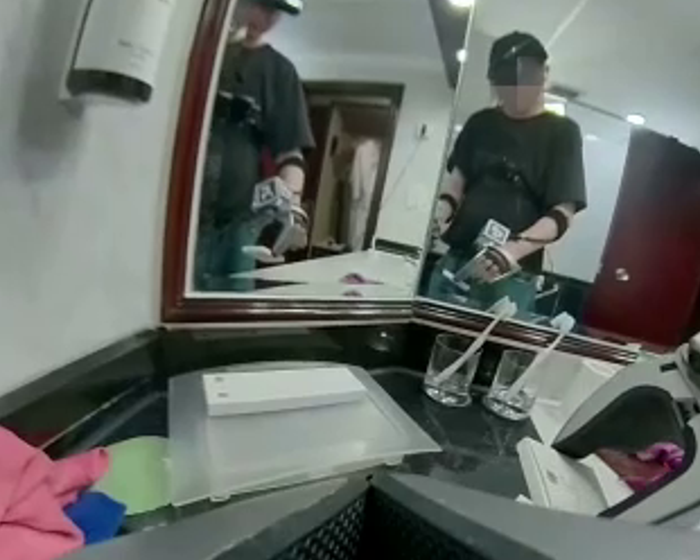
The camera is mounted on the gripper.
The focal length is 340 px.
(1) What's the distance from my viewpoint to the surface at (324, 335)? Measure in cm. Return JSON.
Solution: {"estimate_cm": 50.1}
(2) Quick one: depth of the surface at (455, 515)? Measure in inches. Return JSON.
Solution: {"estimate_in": 2.7}
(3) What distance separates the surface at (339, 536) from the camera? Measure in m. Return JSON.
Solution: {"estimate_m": 0.080}
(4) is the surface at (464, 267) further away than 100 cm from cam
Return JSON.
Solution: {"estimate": false}
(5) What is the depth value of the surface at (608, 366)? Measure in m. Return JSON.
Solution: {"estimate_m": 0.487}
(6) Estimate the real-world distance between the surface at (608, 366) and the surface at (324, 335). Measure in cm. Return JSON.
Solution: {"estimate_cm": 48.9}
